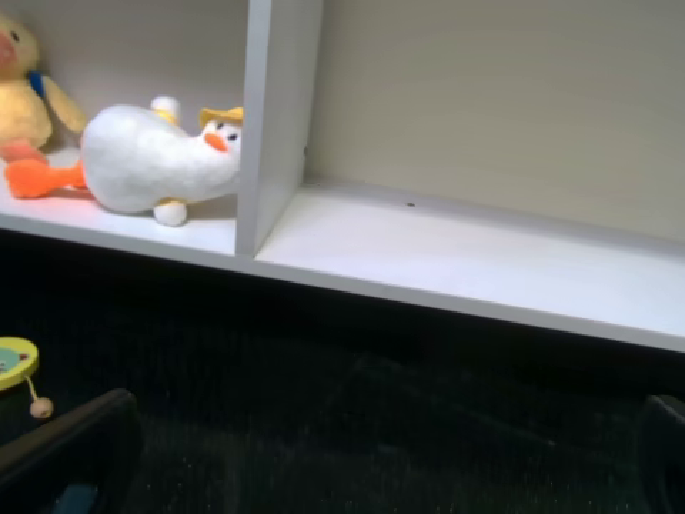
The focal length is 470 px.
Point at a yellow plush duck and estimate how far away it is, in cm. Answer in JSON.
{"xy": [2, 90], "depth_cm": 37.7}
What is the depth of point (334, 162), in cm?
48.3
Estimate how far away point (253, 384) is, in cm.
33.3
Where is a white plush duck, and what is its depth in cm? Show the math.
Location: (151, 169)
Edge pixels: (116, 210), (131, 106)
Size in pixels = sqrt((131 - 116)^2 + (210 - 106)^2) = 105 px
Actual size: about 7.4 cm
Distance = focal length * actual size / size in pixels = 470 * 7.4 / 105 = 33.1 cm
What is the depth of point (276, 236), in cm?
34.9
